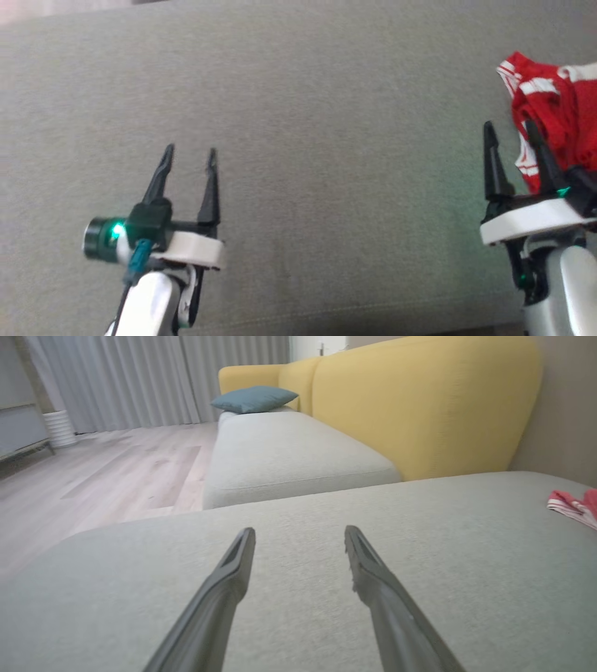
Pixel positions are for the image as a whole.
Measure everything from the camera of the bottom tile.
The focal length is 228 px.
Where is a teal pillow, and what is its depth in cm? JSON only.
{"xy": [253, 399], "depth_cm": 149.9}
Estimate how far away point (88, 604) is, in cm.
22.5
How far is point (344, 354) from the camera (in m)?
1.073
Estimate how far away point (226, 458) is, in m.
0.699
